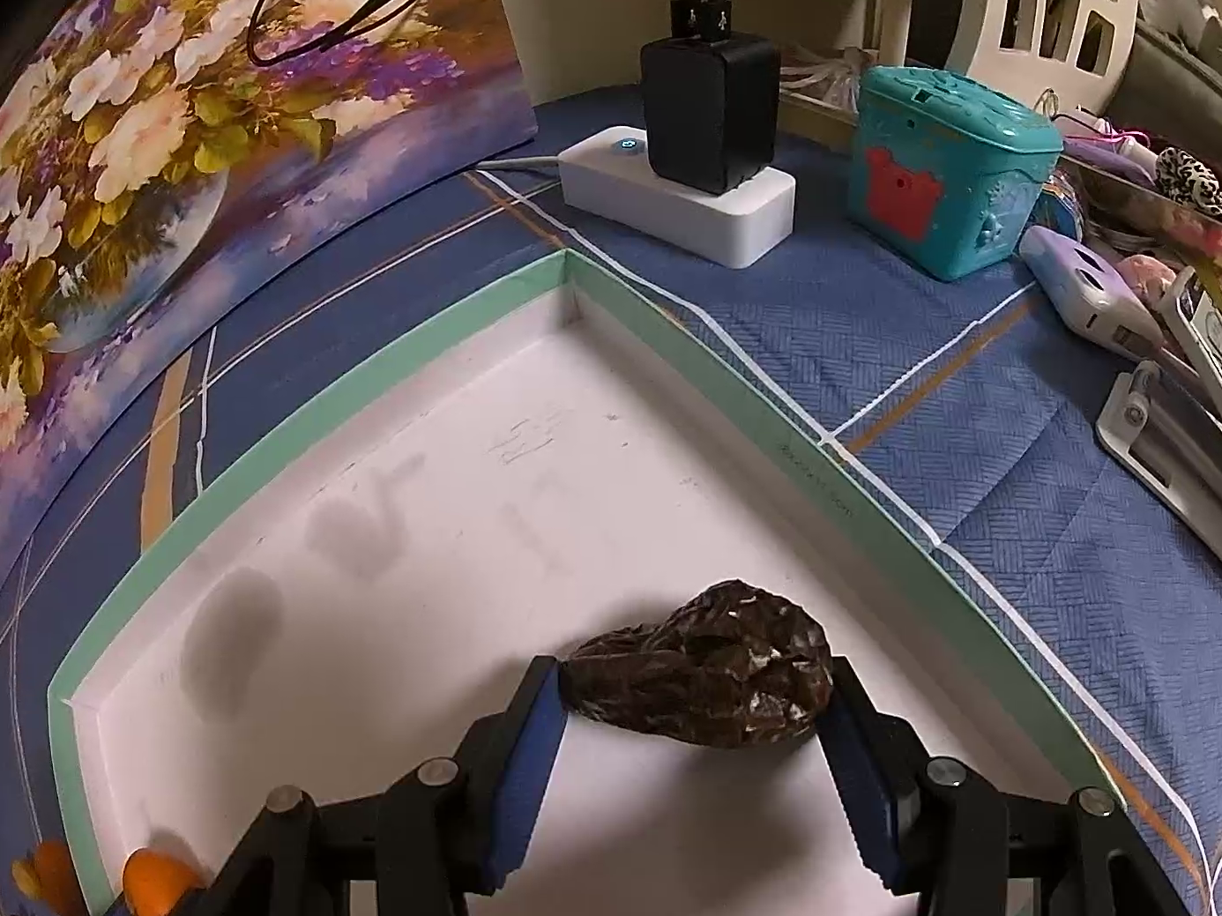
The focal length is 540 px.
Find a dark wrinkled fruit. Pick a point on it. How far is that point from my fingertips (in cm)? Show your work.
Where the fingertips would meet: at (689, 679), depth ≈ 12.9 cm
Dark wrinkled fruit: at (706, 681), depth ≈ 9.4 cm
Forward = object depth - fingertip depth = 9.4 - 12.9 = -3.5 cm
Right of the fingertips ≈ 0.3 cm
Down from the fingertips ≈ -0.9 cm
Straight-line distance = sqrt(forward^2 + right^2 + down^2) = sqrt((-3.5)^2 + 0.3^2 + (-0.9)^2) = 3.6 cm
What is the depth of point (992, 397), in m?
0.17
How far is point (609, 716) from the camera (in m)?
0.11
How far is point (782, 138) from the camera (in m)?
0.29
